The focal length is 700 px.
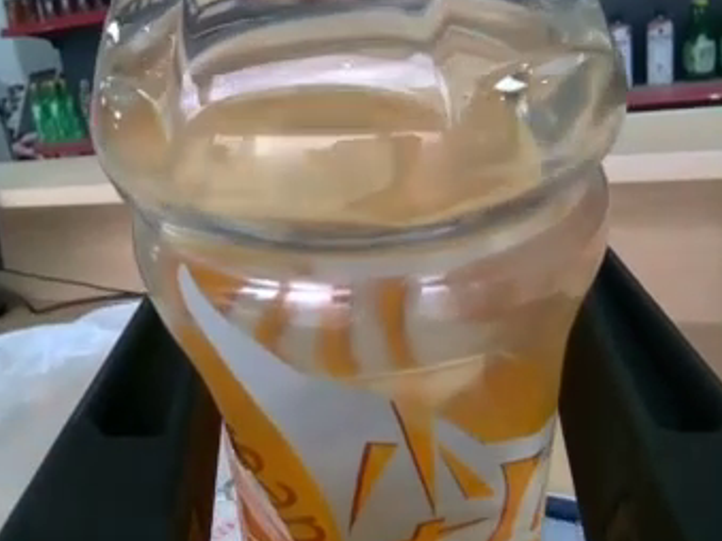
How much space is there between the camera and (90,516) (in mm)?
71

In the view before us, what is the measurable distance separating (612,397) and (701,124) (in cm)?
50.1

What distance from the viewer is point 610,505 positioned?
0.291 feet

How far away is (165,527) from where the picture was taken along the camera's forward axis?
0.071 meters

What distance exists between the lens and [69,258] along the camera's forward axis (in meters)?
0.833

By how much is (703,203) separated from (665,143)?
0.093 m

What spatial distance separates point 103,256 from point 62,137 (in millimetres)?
1472

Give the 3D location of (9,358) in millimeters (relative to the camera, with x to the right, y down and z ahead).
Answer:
(-235, 59, 451)

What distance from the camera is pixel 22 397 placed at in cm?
46.5

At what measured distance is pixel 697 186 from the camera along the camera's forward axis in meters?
0.547

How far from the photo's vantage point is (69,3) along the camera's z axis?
7.404 ft

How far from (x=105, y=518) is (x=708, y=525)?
6.1 centimetres

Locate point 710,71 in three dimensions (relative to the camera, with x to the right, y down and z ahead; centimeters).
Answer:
(84.2, -48.4, 170.7)

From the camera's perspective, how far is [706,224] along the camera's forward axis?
0.559 meters

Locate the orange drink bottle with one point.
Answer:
[369, 275]
